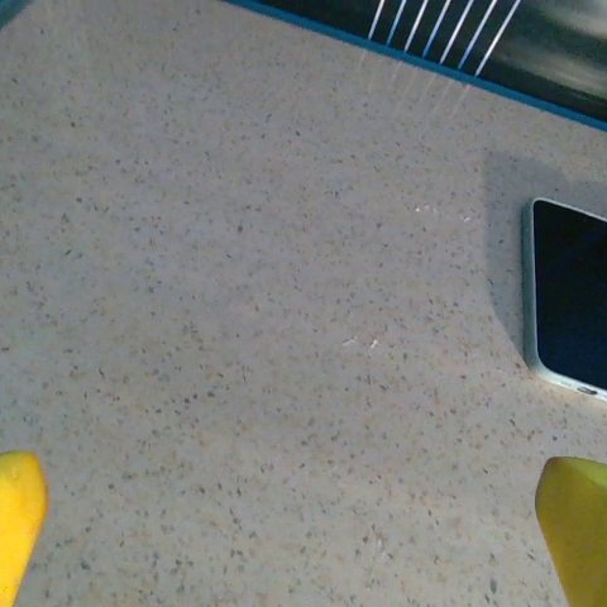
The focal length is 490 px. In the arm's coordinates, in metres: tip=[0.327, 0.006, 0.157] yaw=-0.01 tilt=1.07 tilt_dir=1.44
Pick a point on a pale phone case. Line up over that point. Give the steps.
Pale phone case: pixel (536, 366)
Going straight down, the gripper lands at: (216, 563)
Gap right in the image ≈ 0.181 m
Gap up in the image ≈ 0.109 m
Image right, in the arm's axes = (cos(yaw), sin(yaw)) = (cos(-0.01), sin(-0.01)) = (1.000, -0.010)
Image up, in the arm's axes = (-sin(yaw), cos(yaw)) = (0.010, 1.000)
Move = gap right × image right + gap up × image up = 0.181 × (1.000, -0.010) + 0.109 × (0.010, 1.000) = (0.182, 0.107) m
Target = tip + move = (0.327, 0.006) + (0.182, 0.107) = (0.509, 0.113) m
Distance to move = √(0.182² + 0.107²) = 0.211 m
Lined up to begin with (within 0.02 m)? 0.211 ≥ 0.02, so no
